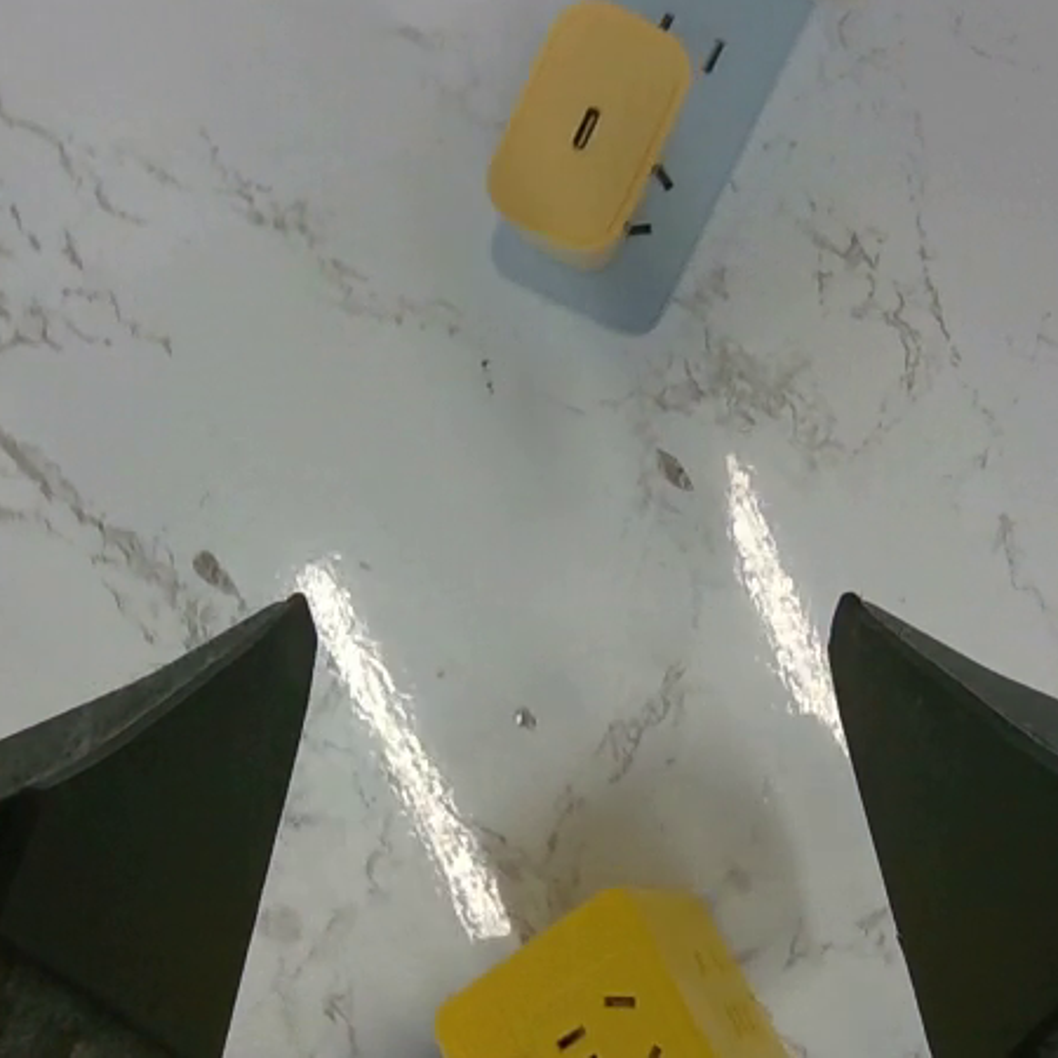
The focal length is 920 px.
Q1. For my lab report, what is the width of the square yellow plug @ (610, 83)? A rough figure will do.
A1. Approximately 0.03 meters.

Q2. How long is it, the square yellow plug @ (610, 83)? A rough figure will do.
A2. 0.04 meters.

Q3. Checking: how far is the square yellow plug @ (610, 83) from my camera right now? A rough figure will do.
A3. Maybe 0.17 meters.

